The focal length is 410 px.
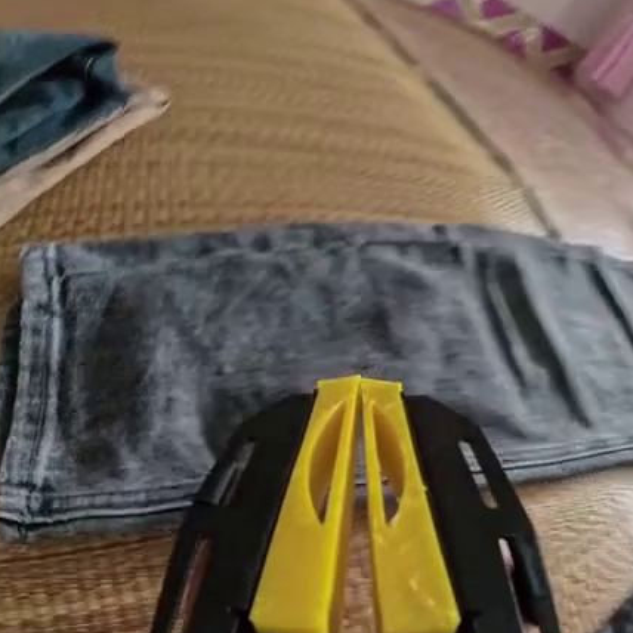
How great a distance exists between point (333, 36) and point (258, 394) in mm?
945

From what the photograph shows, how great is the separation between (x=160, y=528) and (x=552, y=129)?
1.44 meters

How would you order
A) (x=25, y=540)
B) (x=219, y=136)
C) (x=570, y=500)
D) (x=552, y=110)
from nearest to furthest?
1. (x=25, y=540)
2. (x=570, y=500)
3. (x=219, y=136)
4. (x=552, y=110)

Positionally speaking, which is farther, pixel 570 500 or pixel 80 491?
pixel 570 500

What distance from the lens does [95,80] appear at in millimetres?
391

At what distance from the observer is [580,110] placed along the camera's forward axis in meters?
1.70

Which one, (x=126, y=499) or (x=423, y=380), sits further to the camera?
(x=423, y=380)

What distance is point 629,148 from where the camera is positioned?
176.5cm

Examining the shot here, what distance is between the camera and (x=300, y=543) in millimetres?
70

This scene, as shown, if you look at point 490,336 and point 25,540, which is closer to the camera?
point 25,540

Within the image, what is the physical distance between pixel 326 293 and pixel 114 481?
0.23 m

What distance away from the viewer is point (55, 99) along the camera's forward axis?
14.44 inches

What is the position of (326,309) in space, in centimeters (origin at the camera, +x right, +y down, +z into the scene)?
(0.8, -0.6, 36.3)

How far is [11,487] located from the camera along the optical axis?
0.675 ft

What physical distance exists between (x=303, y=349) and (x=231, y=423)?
8.6 cm

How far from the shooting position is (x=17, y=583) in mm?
179

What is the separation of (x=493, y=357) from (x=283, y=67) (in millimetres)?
602

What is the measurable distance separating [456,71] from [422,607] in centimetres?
135.1

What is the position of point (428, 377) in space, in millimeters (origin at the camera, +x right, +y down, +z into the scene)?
(98, 53, 355)

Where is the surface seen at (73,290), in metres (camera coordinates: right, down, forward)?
(-0.189, -0.025, 0.298)

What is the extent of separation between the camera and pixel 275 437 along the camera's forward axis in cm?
9.8

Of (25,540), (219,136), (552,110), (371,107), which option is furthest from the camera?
(552,110)

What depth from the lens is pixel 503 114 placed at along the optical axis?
991 mm
